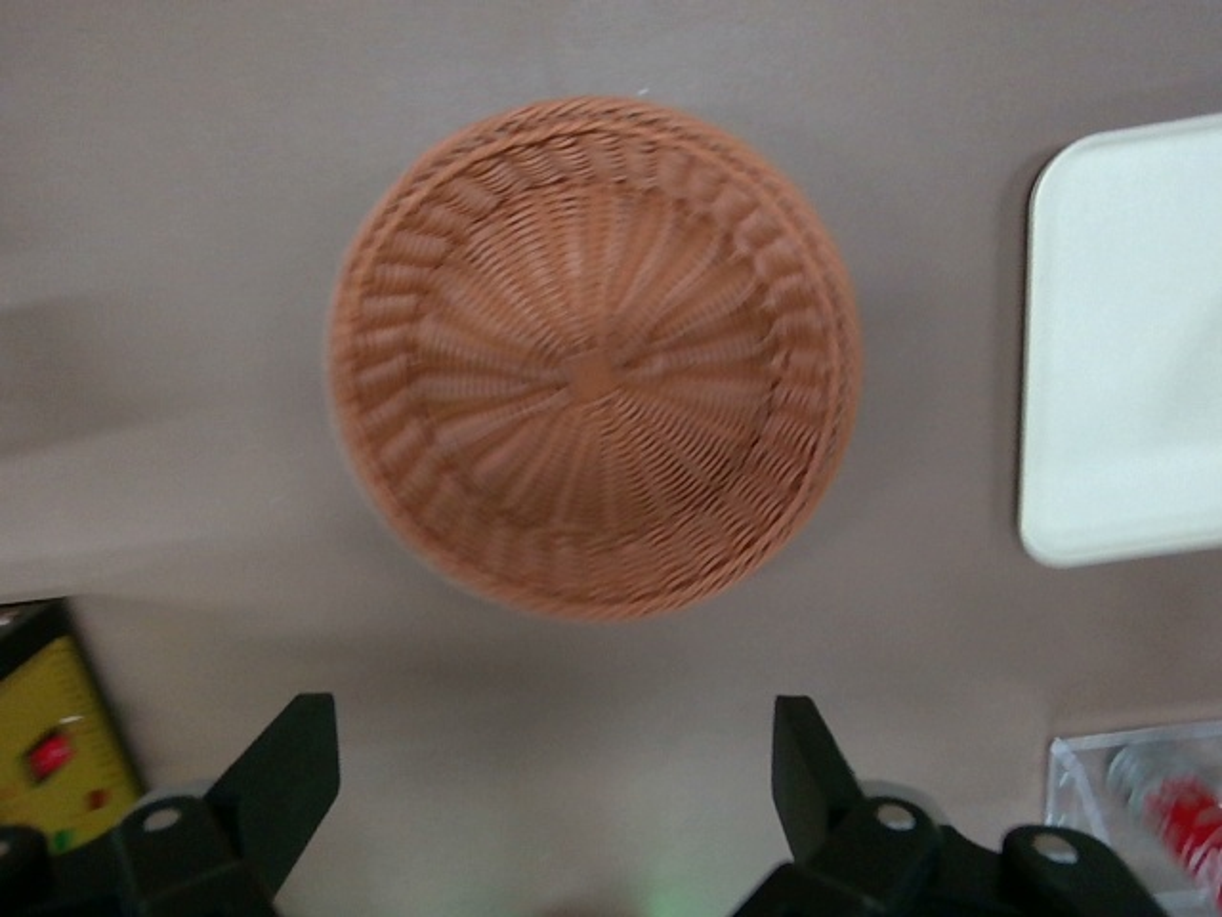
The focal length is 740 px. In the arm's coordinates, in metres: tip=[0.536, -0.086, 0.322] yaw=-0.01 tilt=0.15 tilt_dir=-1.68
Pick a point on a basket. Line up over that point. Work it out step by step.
Basket: at (594, 365)
Where the gripper would land: (600, 397)
Offset right in the image ~ -0.003 m
Offset up in the image ~ 0.020 m
Image right, in the arm's axes = (cos(yaw), sin(yaw)) = (cos(-0.01), sin(-0.01)) = (1.000, -0.010)
Image up, in the arm's axes = (-sin(yaw), cos(yaw)) = (0.010, 1.000)
Move = offset right * image right + offset up * image up = -0.003 * (1.000, -0.010) + 0.020 * (0.010, 1.000) = (-0.003, 0.020) m
Target = tip + move = (0.536, -0.086) + (-0.003, 0.020) = (0.533, -0.066) m
Length of the move = sqrt((-0.003)**2 + 0.020**2) = 0.02022 m
Lined up already (within 0.02 m)? 0.02022 >= 0.02, so no
